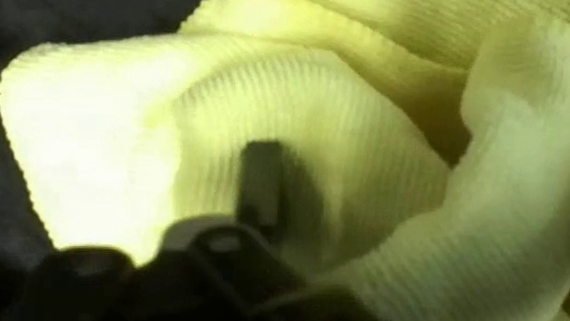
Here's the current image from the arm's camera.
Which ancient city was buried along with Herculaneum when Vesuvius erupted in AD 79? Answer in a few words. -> Pompeii
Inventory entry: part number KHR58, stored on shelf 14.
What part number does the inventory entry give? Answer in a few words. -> KHR58
What is the distance between the camera and pixel <38, 272> (cm)? Just the number. -> 11.6
How far is pixel <107, 27> beyond the yellow cloth at <500, 212> as seen from the camera (cm)? Just the number. -> 5.2
Determine whether pixel <83, 162> or pixel <502, 235> is closer to the camera. -> pixel <502, 235>
What is the direct line distance between the yellow cloth at <500, 212> and pixel <385, 290> (cm)? Just the number. -> 2.6
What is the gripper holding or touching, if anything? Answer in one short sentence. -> The gripper is right up against a yellow ribbed cloth, but it's unclear whether it is gripping it.
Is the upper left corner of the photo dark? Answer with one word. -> Yes
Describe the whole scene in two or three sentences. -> A crumpled pale yellow cloth with fine ribs fills most of the view, brightly lit on the left. Dark gripper parts show along the bottom, with a dark, blocky upright shape in front of the cloth. The background at the upper left is dark.
